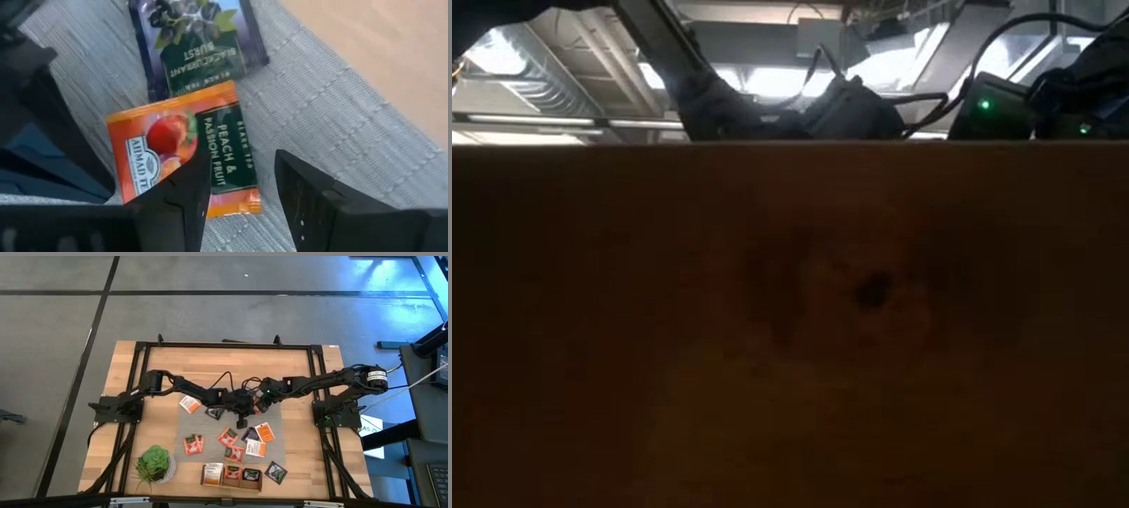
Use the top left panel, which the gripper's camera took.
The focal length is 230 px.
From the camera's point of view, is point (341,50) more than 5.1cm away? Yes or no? Yes
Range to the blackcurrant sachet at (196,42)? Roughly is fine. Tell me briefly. Somewhere near 12cm.
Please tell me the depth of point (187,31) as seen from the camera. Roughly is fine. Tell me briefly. I'd say 12cm.
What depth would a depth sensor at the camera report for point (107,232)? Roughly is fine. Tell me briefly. Estimated at 4cm.
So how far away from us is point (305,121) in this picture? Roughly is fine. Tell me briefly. 11cm, roughly.
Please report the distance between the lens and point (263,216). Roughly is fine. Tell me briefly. Estimated at 11cm.
